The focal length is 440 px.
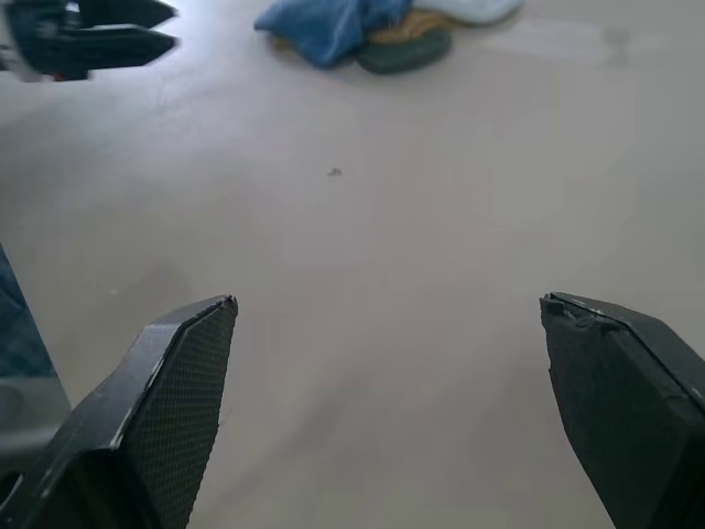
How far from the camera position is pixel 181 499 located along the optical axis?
0.222ft

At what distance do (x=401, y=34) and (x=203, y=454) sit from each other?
0.354 m

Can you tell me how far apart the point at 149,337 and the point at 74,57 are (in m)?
0.299

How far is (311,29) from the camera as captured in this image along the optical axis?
1.222 ft

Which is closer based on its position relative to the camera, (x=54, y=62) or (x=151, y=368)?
(x=151, y=368)

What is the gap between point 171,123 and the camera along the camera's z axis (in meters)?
0.354

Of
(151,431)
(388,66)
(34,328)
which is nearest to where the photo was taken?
(151,431)

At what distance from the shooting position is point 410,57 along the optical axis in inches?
12.98

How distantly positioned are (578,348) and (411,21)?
349mm

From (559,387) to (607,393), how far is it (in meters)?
0.017

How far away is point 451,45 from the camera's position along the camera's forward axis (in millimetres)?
335

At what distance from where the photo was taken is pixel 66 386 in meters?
0.198

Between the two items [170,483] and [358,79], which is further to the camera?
[358,79]

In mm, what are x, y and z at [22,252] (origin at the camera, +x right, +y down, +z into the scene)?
(-210, -8, 279)

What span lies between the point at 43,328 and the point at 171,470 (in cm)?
21.2

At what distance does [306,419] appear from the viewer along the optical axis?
135 millimetres

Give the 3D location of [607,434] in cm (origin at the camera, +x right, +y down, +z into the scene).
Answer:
(4.3, 2.8, 7.2)

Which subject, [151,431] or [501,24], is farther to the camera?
[501,24]

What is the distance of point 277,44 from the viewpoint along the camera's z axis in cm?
42.4

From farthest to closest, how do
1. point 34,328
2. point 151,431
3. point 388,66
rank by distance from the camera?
point 388,66
point 34,328
point 151,431

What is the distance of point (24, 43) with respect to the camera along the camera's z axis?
0.281 metres

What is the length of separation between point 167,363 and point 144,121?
1.178ft

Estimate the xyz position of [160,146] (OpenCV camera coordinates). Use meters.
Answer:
(-0.144, -0.091, 0.333)
